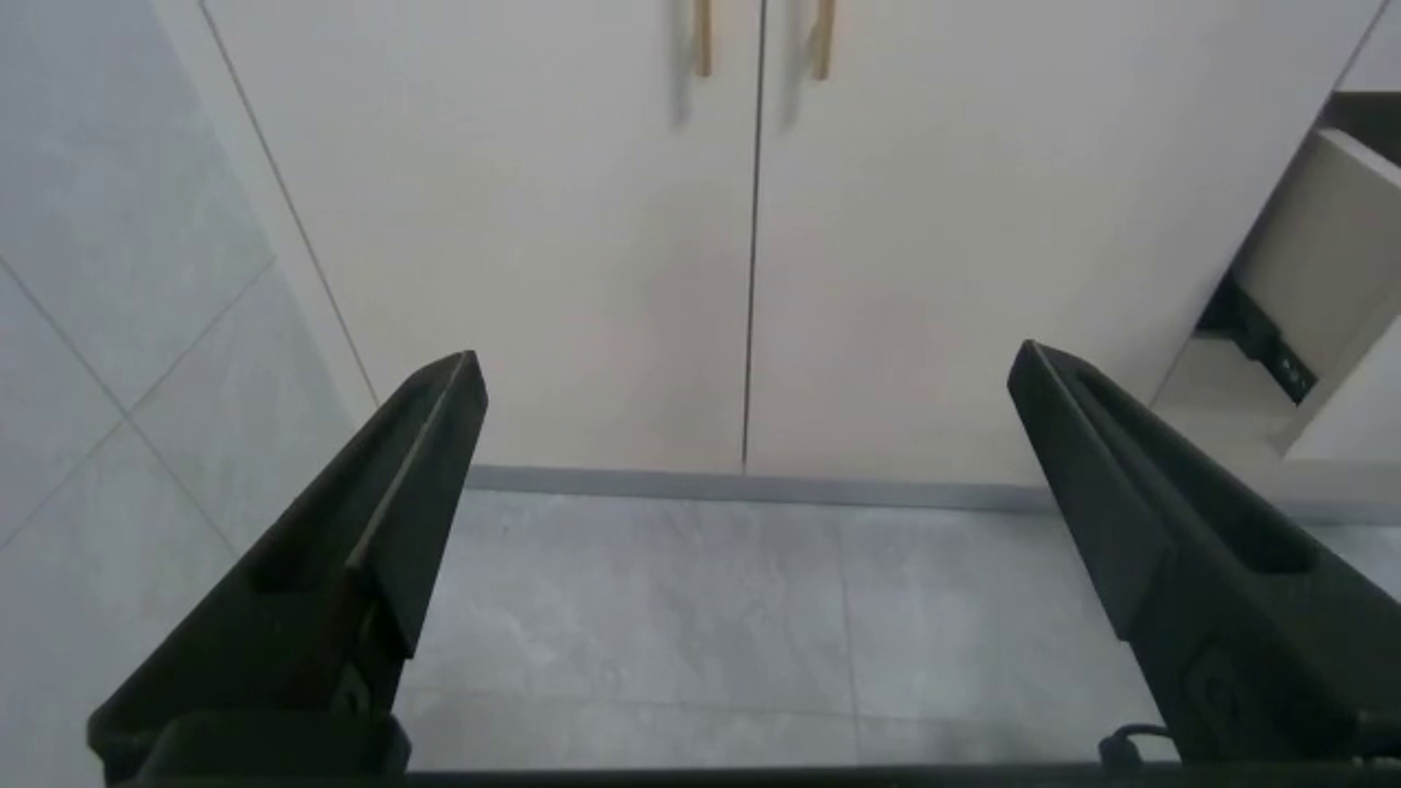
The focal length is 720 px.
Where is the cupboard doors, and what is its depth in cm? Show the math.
Pixel: (745, 198)
Opposite edges: (305, 236), (751, 236)
Apparent size = 751 - 305 = 446 px
Actual size ~ 40.8 cm
Depth = focal length * actual size / apparent size = 720 * 40.8 / 446 = 65.9 cm
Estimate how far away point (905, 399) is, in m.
0.758
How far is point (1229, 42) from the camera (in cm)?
49.5
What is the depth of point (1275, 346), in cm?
58.6
